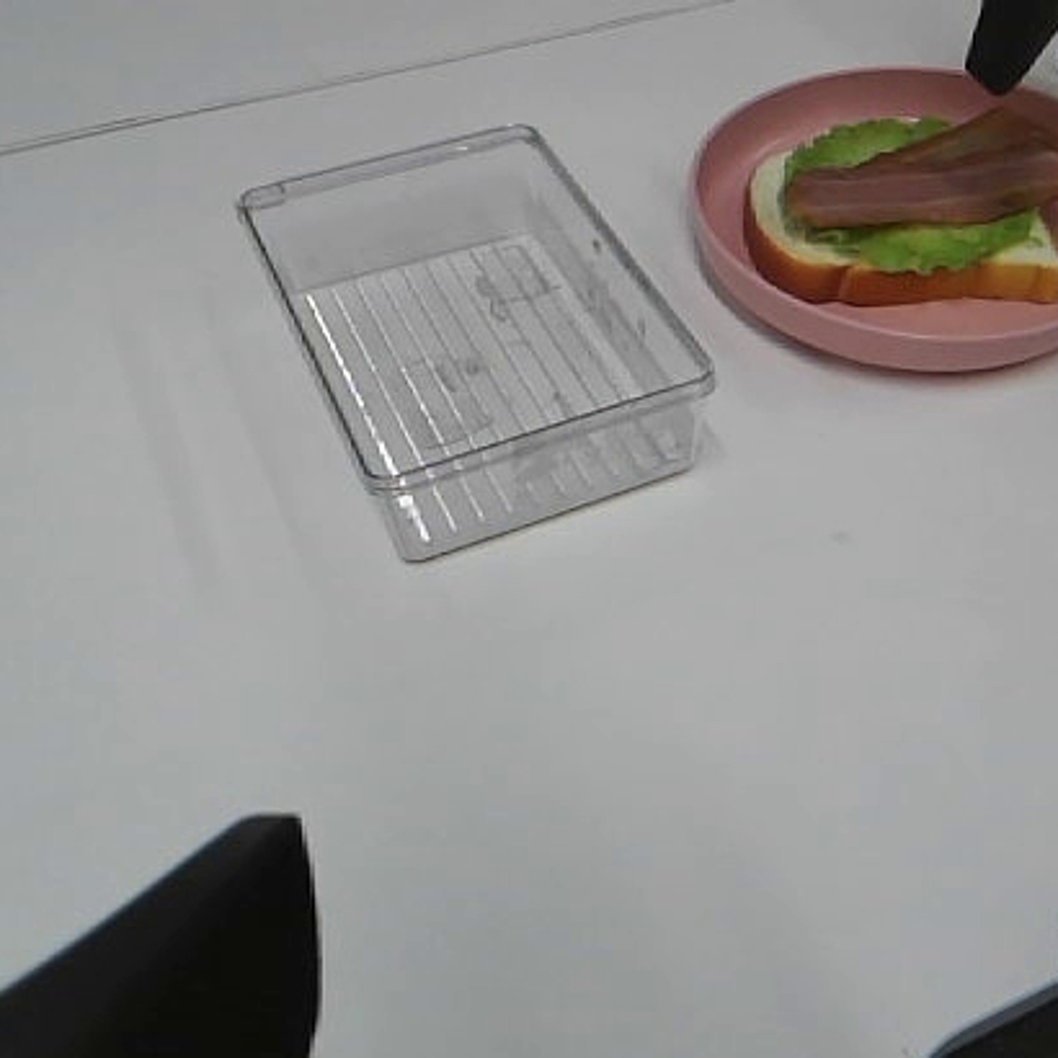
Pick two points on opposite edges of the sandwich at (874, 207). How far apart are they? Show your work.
True span: about 13.2 cm
Endpoints: (746, 210), (1043, 204)
Apparent span = sqrt((1043 - 746)^2 + (210 - 204)^2) = 297 px
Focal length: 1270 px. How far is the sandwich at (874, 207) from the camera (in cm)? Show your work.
Depth = focal length * true span / apparent span = 1270 * 13.2 / 297 = 56.4 cm
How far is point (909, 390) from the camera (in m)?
0.536
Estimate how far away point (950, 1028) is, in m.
0.362
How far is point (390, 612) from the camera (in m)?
0.454
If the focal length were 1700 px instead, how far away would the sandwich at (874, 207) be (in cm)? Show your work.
Depth = focal length * true span / apparent span = 1700 * 13.2 / 297 = 75.6 cm
